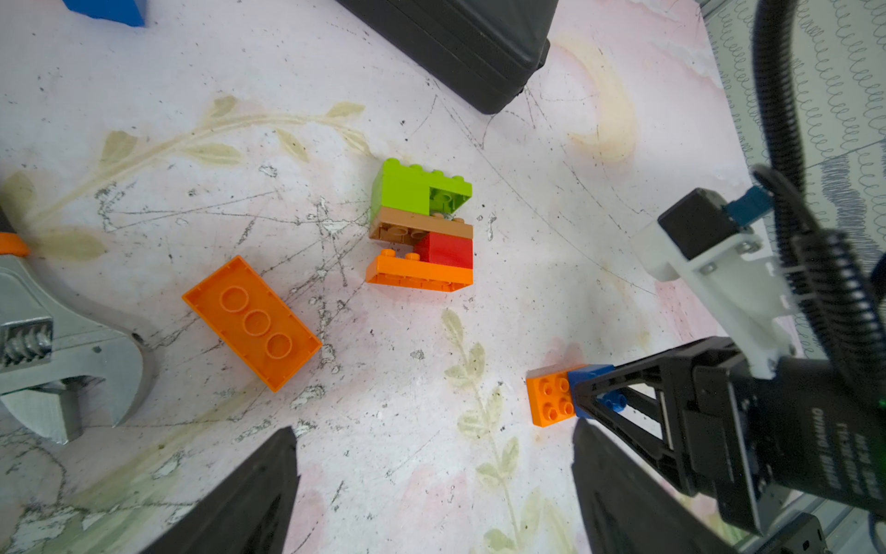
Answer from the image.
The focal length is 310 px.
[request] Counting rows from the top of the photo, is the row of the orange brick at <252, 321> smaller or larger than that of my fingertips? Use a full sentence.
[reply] The row number is smaller for the orange brick at <252, 321>.
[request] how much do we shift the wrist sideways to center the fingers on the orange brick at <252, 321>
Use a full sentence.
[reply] The TCP must translate sideways to align with the orange brick at <252, 321>, by 9.7 centimetres to the left.
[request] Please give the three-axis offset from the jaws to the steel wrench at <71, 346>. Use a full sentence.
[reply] From the current fingertip position, the steel wrench at <71, 346> is reached by moving 15.6 centimetres to the left, 0.1 centimetres up and 4.2 centimetres forward.
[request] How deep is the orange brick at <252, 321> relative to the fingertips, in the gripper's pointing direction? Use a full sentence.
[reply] The forward offset of the orange brick at <252, 321> from the gripper's fingertips along the gripper's axis is 7.3 centimetres.
